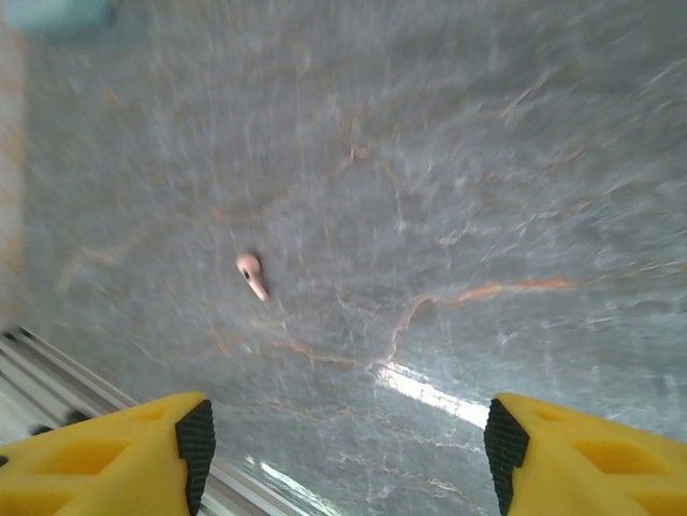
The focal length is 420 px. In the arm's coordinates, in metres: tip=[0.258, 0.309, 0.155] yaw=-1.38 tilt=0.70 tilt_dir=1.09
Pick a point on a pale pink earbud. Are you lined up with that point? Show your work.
Pale pink earbud: at (249, 266)
Going straight down, the gripper lands at: (501, 315)
Offset right in the image ≈ -0.163 m
Offset up in the image ≈ 0.019 m
Image right, in the arm's axes = (cos(yaw), sin(yaw)) = (cos(-1.38), sin(-1.38)) = (0.190, -0.982)
Image up, in the arm's axes = (-sin(yaw), cos(yaw)) = (0.982, 0.190)
Move = offset right × image right + offset up × image up = -0.163 × (0.190, -0.982) + 0.019 × (0.982, 0.190) = (-0.012, 0.164) m
New position = tip + move = (0.258, 0.309) + (-0.012, 0.164) = (0.246, 0.473) m
Distance to move = √((-0.012)² + 0.164²) = 0.164 m
Lined up (within 0.02 m)? 0.164 ≥ 0.02, so no
